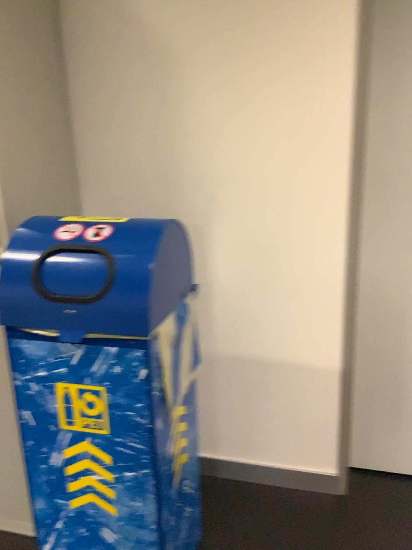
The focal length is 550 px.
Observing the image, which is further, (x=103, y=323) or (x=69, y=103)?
(x=69, y=103)

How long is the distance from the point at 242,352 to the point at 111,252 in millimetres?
819

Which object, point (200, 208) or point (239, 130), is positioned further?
point (200, 208)

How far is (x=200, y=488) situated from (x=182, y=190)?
1067mm

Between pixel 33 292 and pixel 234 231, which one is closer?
pixel 33 292

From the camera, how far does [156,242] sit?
1270 mm

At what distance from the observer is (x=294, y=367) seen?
1.90 metres

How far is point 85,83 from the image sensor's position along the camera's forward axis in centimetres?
175

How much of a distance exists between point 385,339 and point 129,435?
1.00 m

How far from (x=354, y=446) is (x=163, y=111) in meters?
1.39

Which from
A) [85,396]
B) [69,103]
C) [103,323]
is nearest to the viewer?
[103,323]

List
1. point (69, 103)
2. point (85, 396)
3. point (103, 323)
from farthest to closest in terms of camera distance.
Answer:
1. point (69, 103)
2. point (85, 396)
3. point (103, 323)

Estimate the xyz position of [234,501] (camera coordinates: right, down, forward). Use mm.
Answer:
(99, 794, 1994)

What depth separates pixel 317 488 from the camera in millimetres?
2017

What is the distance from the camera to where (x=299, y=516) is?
192 cm

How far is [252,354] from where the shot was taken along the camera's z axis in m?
1.92

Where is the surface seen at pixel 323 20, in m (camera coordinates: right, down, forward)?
(0.33, -0.71, 1.51)

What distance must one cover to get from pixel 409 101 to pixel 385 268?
21.0 inches

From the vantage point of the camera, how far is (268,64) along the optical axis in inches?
62.5

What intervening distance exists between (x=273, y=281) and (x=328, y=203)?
1.03ft

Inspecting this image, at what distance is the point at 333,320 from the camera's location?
181 centimetres

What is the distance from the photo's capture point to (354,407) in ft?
6.70

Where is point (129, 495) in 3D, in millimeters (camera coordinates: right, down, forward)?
(-189, 548, 1403)
